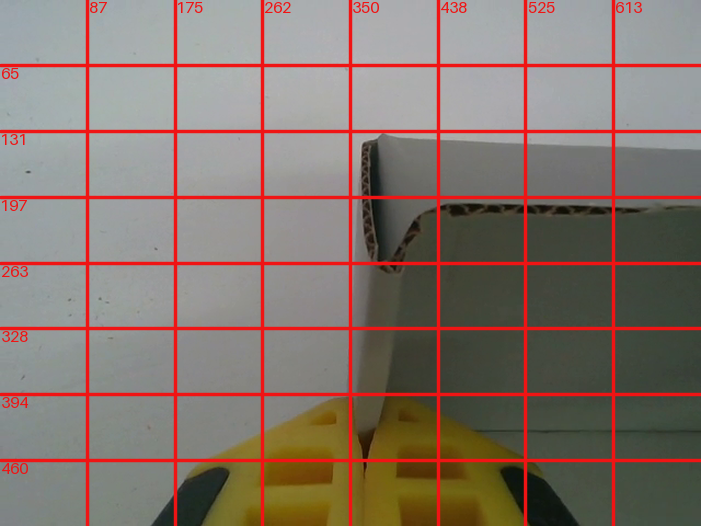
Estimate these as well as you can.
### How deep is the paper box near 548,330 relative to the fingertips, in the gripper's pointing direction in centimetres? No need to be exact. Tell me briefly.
Something like 2 cm.

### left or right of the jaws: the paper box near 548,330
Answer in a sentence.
It's right for the paper box near 548,330.

